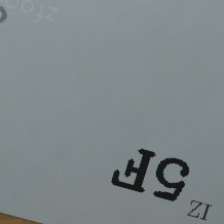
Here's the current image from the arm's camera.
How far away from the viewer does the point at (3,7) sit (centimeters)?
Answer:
28.8cm.
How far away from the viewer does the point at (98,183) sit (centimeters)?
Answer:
31.2cm.
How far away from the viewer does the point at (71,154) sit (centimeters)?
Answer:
30.9cm.
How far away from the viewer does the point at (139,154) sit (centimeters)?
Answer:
30.4cm.
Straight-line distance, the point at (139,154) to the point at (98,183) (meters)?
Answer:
0.027m.
